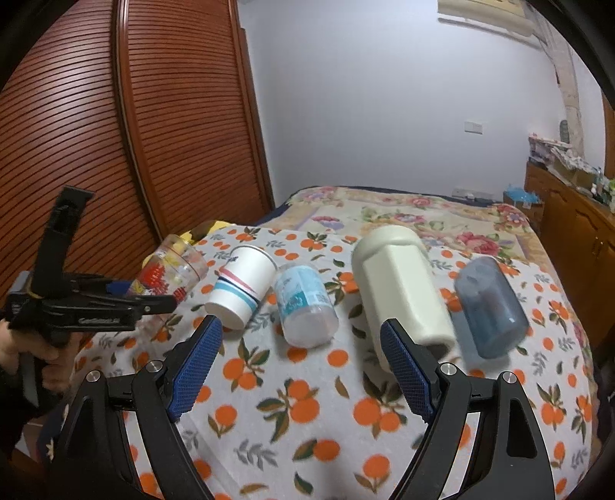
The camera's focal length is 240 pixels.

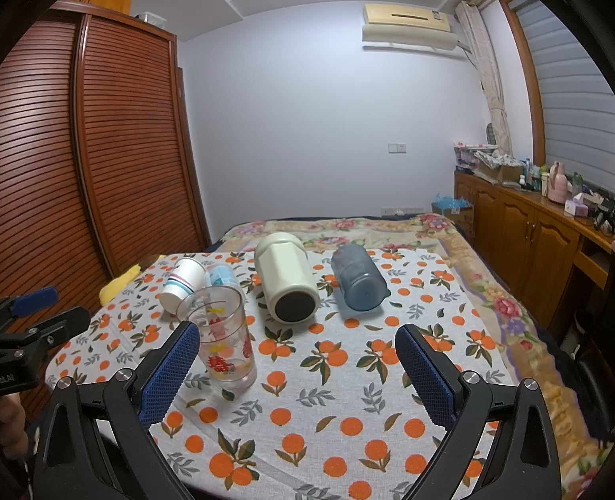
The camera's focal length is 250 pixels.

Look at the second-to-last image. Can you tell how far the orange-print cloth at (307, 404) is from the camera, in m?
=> The depth is 0.178 meters.
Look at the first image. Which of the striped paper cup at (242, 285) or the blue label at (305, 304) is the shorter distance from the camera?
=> That's the blue label.
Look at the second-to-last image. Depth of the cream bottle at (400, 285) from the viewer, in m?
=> I'd say 0.186 meters.
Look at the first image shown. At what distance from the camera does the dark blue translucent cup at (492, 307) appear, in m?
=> The depth is 0.166 meters.
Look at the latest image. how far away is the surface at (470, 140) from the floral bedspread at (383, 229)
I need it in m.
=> Somewhere around 1.566 meters.
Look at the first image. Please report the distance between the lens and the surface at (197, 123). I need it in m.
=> Depth: 0.807 meters.
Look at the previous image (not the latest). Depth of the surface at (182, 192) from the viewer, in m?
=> I'd estimate 0.813 meters.
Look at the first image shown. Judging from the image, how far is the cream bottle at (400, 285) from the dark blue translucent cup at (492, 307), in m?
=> Estimated: 0.103 meters.
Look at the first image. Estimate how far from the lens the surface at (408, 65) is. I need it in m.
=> Roughly 1.295 meters.
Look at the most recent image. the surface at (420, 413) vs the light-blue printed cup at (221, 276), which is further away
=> The light-blue printed cup at (221, 276), I'd say.
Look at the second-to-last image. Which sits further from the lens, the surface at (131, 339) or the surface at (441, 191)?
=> The surface at (441, 191).
